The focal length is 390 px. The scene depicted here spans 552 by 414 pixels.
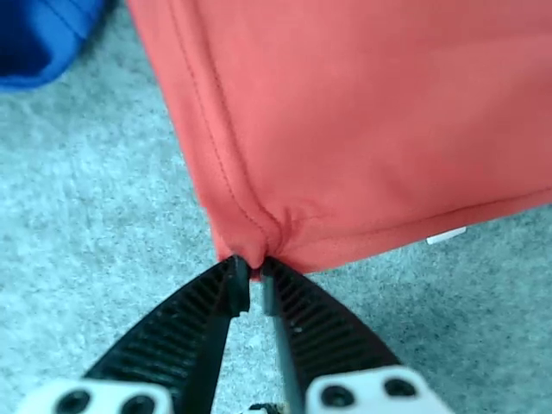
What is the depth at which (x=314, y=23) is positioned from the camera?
0.115 metres

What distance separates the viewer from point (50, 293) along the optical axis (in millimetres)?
157

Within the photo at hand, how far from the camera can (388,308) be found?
0.156 metres

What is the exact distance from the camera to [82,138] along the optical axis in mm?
133

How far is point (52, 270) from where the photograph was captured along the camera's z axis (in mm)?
153

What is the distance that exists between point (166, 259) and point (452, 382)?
13.3cm

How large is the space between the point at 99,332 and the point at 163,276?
0.041m

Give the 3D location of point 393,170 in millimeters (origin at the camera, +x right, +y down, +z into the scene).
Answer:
(42, -10, 128)

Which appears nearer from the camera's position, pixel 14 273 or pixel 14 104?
pixel 14 104

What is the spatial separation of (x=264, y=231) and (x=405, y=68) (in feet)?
0.223

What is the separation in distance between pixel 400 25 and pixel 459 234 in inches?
3.01

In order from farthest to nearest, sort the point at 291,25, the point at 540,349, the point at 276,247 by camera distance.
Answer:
the point at 540,349 → the point at 276,247 → the point at 291,25

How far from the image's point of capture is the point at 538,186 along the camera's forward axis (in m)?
0.130

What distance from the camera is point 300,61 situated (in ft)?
0.388

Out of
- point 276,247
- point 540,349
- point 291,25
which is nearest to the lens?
point 291,25

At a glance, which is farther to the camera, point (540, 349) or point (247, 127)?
point (540, 349)

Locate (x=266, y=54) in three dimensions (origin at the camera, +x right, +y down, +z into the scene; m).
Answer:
(0.000, -0.044, 0.118)

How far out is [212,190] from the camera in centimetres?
13.1

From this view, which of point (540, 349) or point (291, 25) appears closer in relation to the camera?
point (291, 25)

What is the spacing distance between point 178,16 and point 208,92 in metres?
0.022

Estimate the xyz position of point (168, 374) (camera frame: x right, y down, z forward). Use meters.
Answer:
(-0.020, 0.035, 0.080)

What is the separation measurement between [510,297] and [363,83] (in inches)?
4.11

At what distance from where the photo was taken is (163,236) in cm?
14.6
